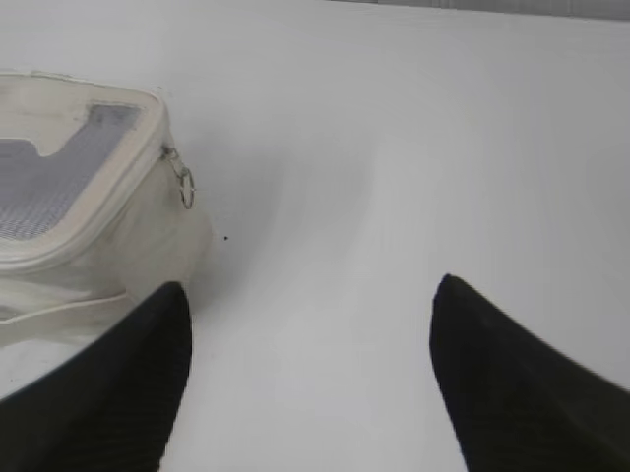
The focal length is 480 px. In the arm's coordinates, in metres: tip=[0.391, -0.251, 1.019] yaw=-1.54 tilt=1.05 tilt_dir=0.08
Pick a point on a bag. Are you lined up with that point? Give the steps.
Bag: at (90, 226)
Where the gripper would land if it went straight down: (335, 468)
Offset right in the picture ≈ -0.123 m
Offset up in the picture ≈ 0.098 m
Picture right, in the arm's axes = (cos(yaw), sin(yaw)) = (cos(-1.54), sin(-1.54)) = (0.031, -1.000)
Picture up, in the arm's axes = (-sin(yaw), cos(yaw)) = (1.000, 0.031)
Move = offset right * picture right + offset up * picture up = -0.123 * (0.031, -1.000) + 0.098 * (1.000, 0.031) = (0.094, 0.126) m
Goal = tip + move = (0.391, -0.251) + (0.094, 0.126) = (0.485, -0.125) m
Length of the move = sqrt(0.094^2 + 0.126^2) = 0.157 m
Lined up (within 0.02 m)? 0.157 >= 0.02, so no
